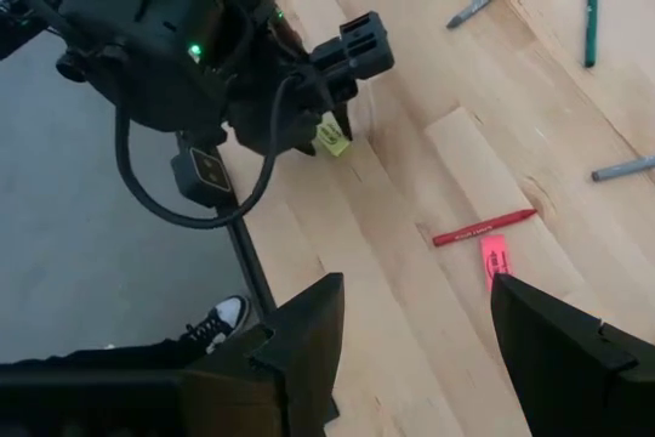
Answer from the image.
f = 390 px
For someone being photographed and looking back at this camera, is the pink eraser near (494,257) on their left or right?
left
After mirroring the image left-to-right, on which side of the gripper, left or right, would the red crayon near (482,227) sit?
left
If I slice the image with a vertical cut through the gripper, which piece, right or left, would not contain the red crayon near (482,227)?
left
